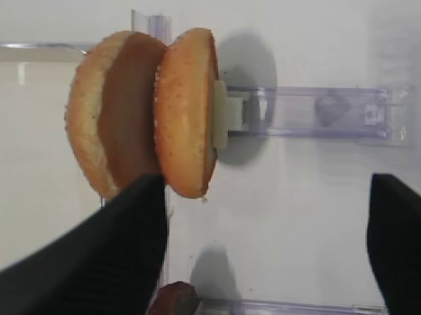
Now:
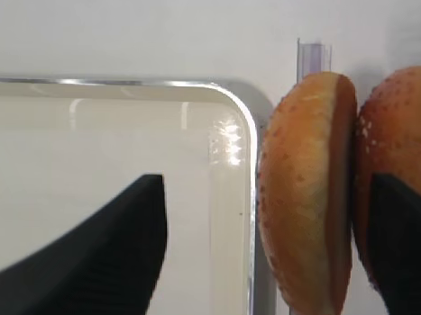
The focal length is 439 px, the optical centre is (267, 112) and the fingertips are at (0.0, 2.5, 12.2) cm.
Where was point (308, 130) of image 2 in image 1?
[95, 65]
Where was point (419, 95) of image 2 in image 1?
[183, 45]
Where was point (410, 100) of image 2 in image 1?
[177, 48]
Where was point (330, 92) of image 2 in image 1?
[120, 42]
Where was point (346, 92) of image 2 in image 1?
[146, 45]
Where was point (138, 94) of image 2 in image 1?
[4, 56]
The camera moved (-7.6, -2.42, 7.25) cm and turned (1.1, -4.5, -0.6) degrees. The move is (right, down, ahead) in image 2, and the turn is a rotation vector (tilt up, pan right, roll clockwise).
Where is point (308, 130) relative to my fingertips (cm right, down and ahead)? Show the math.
Same point in image 1: (95, 65)
Lens distortion: small
Corrected for the turn = (95, 65) rotated by (-1.1, 4.5, 0.6) degrees = (134, 73)
Shift in x = 134 - 308 = -174 px
Pixels from centre = 134 - 267 = -133 px
Depth = (focal length · move right - pixels from centre · move ahead) / shift = (439 · (-7.6) - (-133) · 7.25) / (-174) = (-3336.4 - (-964.25)) / (-174) = -2372.15 / (-174) = 13.6 cm
Right of the camera = (x - centre x) · depth / focal length = (308 - 267) · 13.6 / 439 = 1.3 cm
Down from the camera = (y - centre y) · depth / focal length = (130 - 112) · 13.6 / 439 = 0.6 cm
From the fingertips = (right, down, depth) - fingertips = (1.3, 0.6, 13.6) - (0.0, 2.5, 12.2) = (1.3, -1.9, 1.4) cm
Between the fingers? no
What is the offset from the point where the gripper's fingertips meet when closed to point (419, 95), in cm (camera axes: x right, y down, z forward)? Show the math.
Same point in image 1: (183, 45)
Lens distortion: small
Corrected for the turn = (183, 45) rotated by (-1.1, 4.5, 0.6) degrees = (219, 54)
Shift in x = 219 - 419 = -200 px
Pixels from centre = 219 - 267 = -48 px
Depth = (focal length · move right - pixels from centre · move ahead) / shift = (439 · (-7.6) - (-48) · 7.25) / (-200) = (-3336.4 - (-348)) / (-200) = -2988.4 / (-200) = 14.9 cm
Right of the camera = (x - centre x) · depth / focal length = (419 - 267) · 14.9 / 439 = 5.2 cm
Down from the camera = (y - centre y) · depth / focal length = (95 - 112) · 14.9 / 439 = -0.6 cm
From the fingertips = (right, down, depth) - fingertips = (5.2, -0.6, 14.9) - (0.0, 2.5, 12.2) = (5.2, -3.1, 2.7) cm
Between the fingers? no
